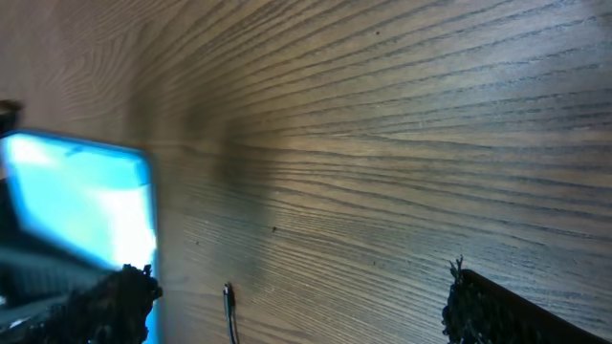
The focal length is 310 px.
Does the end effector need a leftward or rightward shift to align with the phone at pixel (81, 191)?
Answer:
Should be left.
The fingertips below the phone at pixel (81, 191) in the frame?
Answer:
Yes.
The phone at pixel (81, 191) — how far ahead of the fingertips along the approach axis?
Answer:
Approx. 2.3 inches.
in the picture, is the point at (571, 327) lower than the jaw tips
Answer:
Yes.
